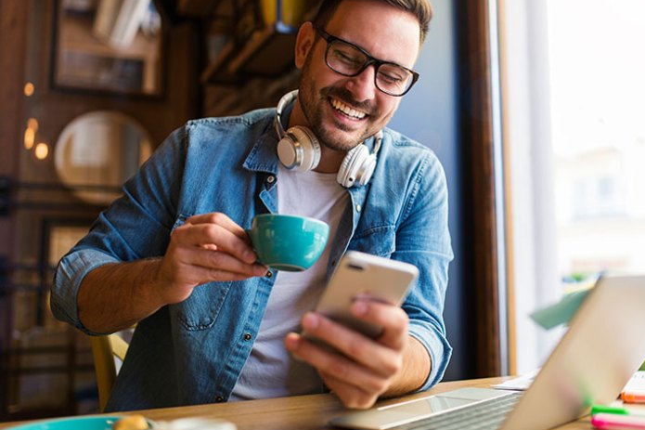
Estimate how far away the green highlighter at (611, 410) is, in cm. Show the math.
Edge pixels: (590, 411), (628, 411)
Physical size ≈ 5.0 cm
Apparent size = 628 - 590 = 38 px
Focal length ≈ 680 px
Distance from the camera = focal length · physical size / apparent size = 680 · 5.0 / 38 = 89.5 cm
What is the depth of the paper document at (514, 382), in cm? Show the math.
Edge pixels: (492, 386), (539, 370)
Physical size ≈ 8.7 cm
Apparent size = √((539 - 492)² + (386 - 370)²) = 50 px
Distance from the camera = focal length · physical size / apparent size = 680 · 8.7 / 50 = 118.3 cm
